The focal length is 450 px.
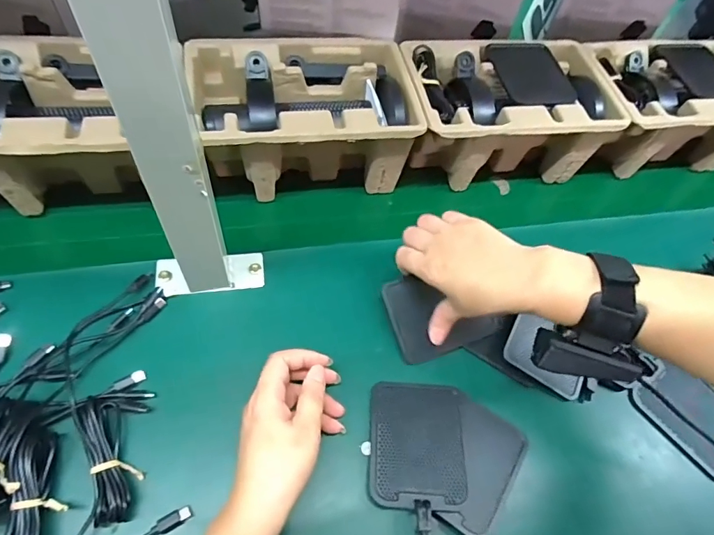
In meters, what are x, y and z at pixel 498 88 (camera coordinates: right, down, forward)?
(0.154, -0.196, 0.492)

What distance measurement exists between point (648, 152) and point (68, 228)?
2.289 ft

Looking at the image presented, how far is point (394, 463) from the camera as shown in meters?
0.359

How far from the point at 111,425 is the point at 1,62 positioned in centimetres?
34.9

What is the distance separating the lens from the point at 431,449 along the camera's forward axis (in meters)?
0.367

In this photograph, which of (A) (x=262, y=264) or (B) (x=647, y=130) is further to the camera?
(B) (x=647, y=130)

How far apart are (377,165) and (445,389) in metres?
0.241

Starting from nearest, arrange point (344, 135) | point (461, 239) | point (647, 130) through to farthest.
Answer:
point (461, 239), point (344, 135), point (647, 130)

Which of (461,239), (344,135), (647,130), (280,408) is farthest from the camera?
(647,130)

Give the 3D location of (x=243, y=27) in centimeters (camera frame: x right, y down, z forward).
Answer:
(-15.9, -33.6, 63.0)

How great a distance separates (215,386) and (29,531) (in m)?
0.153

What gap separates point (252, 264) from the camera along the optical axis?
44.3 cm

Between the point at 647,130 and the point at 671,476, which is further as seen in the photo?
the point at 647,130

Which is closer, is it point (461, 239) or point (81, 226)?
point (461, 239)

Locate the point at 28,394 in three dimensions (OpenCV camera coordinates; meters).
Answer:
(-0.255, 0.099, 0.349)

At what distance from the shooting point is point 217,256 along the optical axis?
378mm

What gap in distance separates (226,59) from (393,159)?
0.660 feet

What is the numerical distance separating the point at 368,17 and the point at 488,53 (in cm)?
14.1

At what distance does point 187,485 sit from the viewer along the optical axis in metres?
0.350

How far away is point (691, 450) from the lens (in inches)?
15.81

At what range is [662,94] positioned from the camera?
1.754ft

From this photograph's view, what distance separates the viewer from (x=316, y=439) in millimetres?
313

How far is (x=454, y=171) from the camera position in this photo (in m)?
0.517
